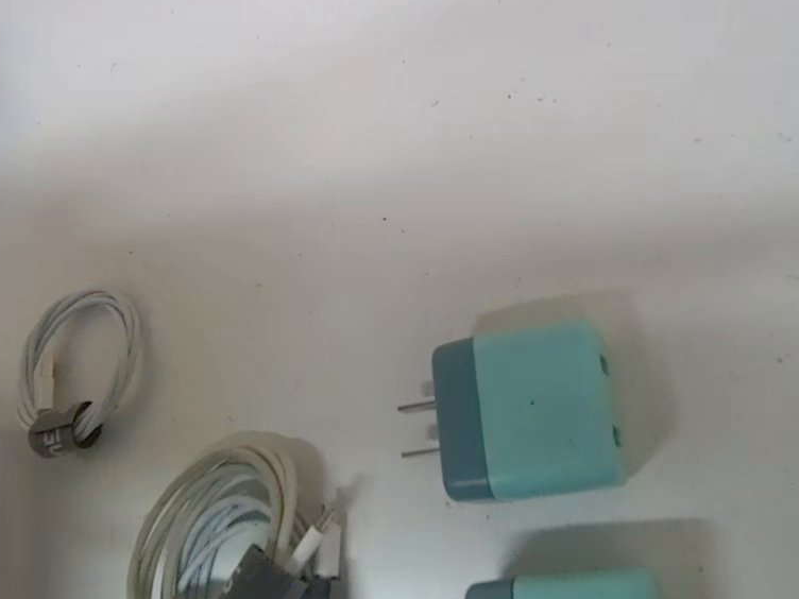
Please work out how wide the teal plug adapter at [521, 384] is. 4.6 centimeters
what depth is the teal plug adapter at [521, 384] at 19.0 centimeters
